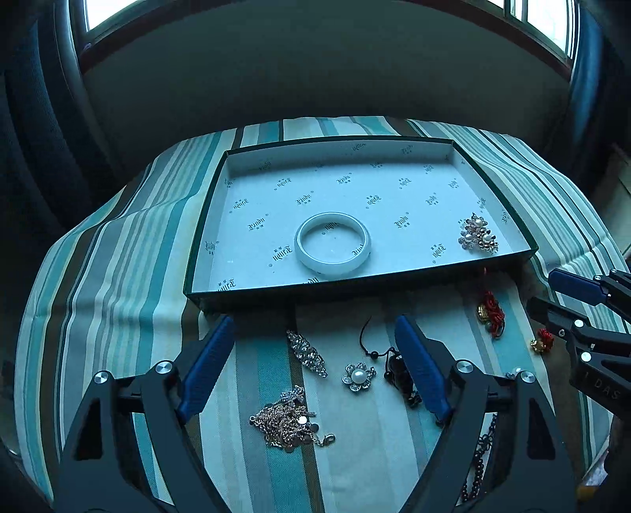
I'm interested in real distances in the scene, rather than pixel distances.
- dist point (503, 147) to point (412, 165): 36.5 cm
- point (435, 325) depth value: 17.4 cm
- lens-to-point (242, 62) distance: 48.4 cm
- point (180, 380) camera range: 6.6 cm
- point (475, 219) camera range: 21.7 cm
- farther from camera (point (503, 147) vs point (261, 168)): point (503, 147)
